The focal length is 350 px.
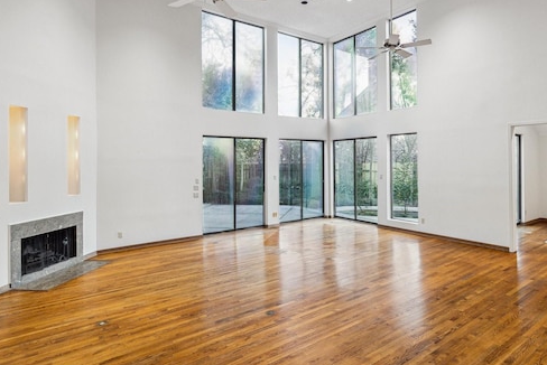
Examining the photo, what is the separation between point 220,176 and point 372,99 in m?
4.39

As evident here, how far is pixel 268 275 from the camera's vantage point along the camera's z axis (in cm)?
520

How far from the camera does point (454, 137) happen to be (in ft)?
22.8

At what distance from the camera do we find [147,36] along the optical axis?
710cm

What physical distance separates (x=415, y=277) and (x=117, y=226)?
17.5 feet

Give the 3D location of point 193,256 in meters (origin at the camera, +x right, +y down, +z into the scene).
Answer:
(-1.39, 1.30, 6.42)

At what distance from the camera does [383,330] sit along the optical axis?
3414 mm

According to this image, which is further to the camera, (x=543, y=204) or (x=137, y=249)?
(x=543, y=204)

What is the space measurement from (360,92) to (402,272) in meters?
5.72

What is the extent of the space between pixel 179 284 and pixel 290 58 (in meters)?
6.90

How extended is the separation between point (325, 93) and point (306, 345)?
8198mm

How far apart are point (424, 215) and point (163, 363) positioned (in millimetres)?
6326

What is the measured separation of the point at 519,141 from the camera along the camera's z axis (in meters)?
8.24

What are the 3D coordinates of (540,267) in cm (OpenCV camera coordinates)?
(412, 130, 525)

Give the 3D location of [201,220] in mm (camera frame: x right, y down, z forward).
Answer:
(-1574, 814, 7986)

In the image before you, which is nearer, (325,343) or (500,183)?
(325,343)

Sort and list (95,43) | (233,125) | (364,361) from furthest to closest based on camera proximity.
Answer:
(233,125) > (95,43) > (364,361)

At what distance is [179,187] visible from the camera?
25.1ft

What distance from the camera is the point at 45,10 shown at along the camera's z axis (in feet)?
17.8

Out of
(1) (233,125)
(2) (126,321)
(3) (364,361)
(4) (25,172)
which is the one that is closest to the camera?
(3) (364,361)

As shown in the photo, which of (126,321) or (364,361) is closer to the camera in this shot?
(364,361)

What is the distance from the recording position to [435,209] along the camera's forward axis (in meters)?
7.42

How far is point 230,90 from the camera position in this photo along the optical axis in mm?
8422
